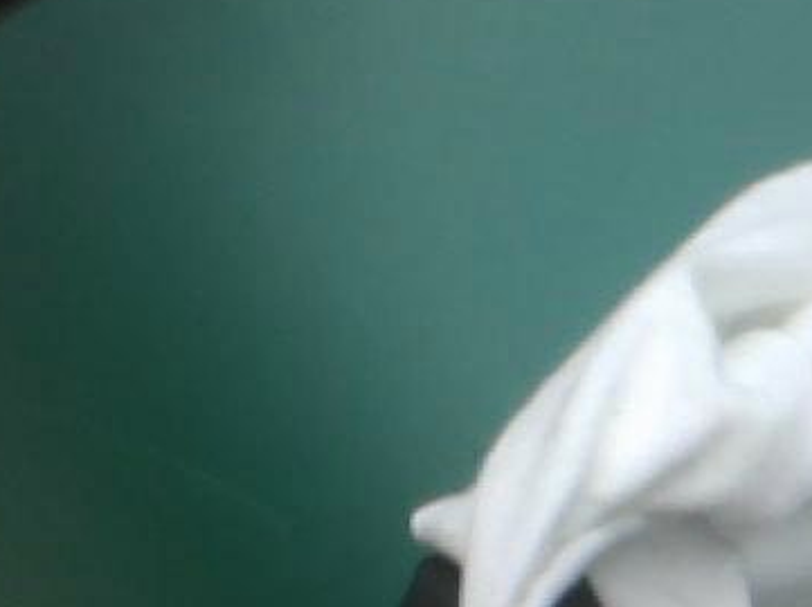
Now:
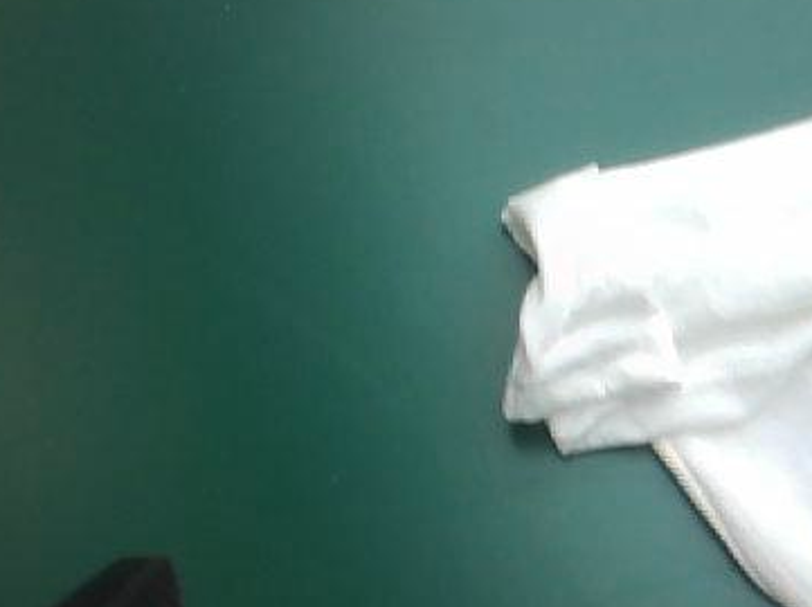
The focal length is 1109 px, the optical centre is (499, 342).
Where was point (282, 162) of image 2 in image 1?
[91, 307]
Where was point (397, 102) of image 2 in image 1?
[179, 232]
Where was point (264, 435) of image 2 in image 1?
[112, 541]
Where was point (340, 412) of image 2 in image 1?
[175, 503]
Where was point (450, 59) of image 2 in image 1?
[219, 185]
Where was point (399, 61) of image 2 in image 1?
[176, 198]
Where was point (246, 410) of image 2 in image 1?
[94, 524]
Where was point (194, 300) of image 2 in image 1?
[34, 442]
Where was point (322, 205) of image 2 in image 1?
[131, 333]
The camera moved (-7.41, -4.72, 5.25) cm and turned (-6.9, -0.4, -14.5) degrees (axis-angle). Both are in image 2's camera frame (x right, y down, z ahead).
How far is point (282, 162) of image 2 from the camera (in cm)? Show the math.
Same point in image 1: (91, 307)
Lens distortion: small
Without the rotation = (91, 307) rotated by (6.9, 0.4, 14.5) degrees = (132, 72)
Parallax in x = 132 - 282 = -150 px
Pixels from centre = 132 - 499 = -367 px
Depth = (focal length · move right - pixels from centre · move ahead) / parallax = (1109 · (-7.41) - (-367) · 5.25) / (-150) = (-8217.69 - (-1926.75)) / (-150) = -6290.94 / (-150) = 41.9 cm
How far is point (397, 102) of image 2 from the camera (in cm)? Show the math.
Same point in image 1: (179, 232)
Lens distortion: small
Without the rotation = (179, 232) rotated by (6.9, 0.4, 14.5) degrees = (235, 18)
Parallax in x = 235 - 397 = -162 px
Pixels from centre = 235 - 499 = -264 px
Depth = (focal length · move right - pixels from centre · move ahead) / parallax = (1109 · (-7.41) - (-264) · 5.25) / (-162) = (-8217.69 - (-1386)) / (-162) = -6831.69 / (-162) = 42.2 cm
